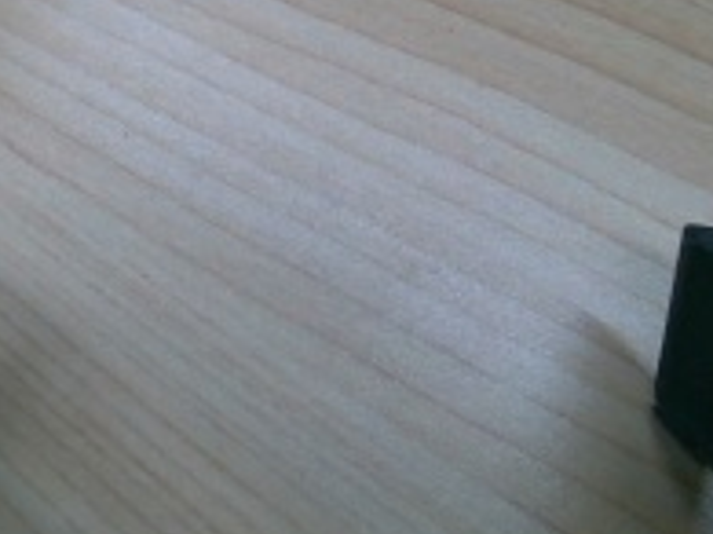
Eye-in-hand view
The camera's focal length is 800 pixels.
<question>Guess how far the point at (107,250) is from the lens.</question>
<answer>Around 10.4 centimetres.</answer>
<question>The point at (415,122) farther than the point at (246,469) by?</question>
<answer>Around 2.3 centimetres.</answer>
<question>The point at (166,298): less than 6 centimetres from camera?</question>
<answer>Nope.</answer>
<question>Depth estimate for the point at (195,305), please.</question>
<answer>Around 10.3 centimetres.</answer>
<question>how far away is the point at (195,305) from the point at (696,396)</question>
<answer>Around 5.8 centimetres.</answer>
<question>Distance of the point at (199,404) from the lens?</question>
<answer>Around 9.8 centimetres.</answer>
